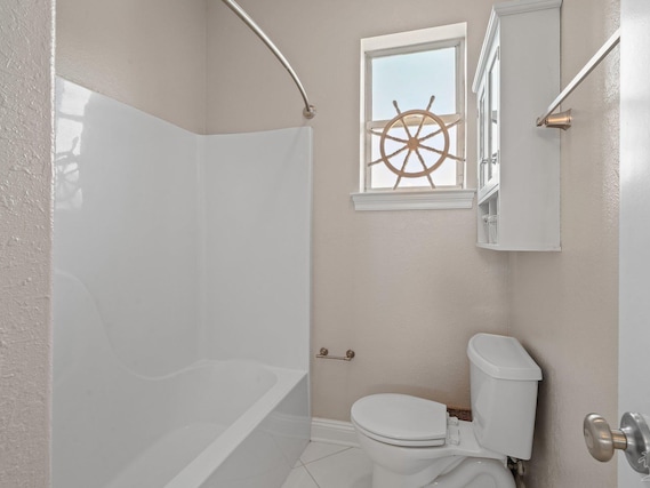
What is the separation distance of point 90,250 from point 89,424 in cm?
71

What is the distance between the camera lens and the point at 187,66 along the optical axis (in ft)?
7.29

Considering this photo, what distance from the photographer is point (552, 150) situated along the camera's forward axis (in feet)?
3.82

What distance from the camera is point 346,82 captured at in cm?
207

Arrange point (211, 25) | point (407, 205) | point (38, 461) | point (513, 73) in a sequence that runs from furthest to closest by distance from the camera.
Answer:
point (211, 25)
point (407, 205)
point (513, 73)
point (38, 461)

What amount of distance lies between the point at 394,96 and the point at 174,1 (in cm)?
137

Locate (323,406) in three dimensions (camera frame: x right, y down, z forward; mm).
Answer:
(-4, 941, 2123)

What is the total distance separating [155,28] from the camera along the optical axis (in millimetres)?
1988

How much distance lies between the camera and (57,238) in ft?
4.70

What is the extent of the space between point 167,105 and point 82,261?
1.01 meters

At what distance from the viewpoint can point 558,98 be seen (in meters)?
0.97

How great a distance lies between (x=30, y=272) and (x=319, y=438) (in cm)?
203

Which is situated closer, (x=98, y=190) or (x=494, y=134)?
(x=494, y=134)

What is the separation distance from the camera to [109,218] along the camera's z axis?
167cm

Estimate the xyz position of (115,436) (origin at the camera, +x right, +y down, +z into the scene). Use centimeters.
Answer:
(-92, 85, 165)

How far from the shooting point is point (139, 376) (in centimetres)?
181

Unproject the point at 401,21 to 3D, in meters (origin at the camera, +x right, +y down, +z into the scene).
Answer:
(0.42, -1.22, 1.99)

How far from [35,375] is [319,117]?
1.94 meters

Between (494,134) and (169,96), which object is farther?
(169,96)

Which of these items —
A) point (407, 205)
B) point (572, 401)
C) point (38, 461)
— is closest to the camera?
point (38, 461)

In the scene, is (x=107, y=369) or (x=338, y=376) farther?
(x=338, y=376)

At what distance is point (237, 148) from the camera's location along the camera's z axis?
2.25 m

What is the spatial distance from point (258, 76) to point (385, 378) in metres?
1.94
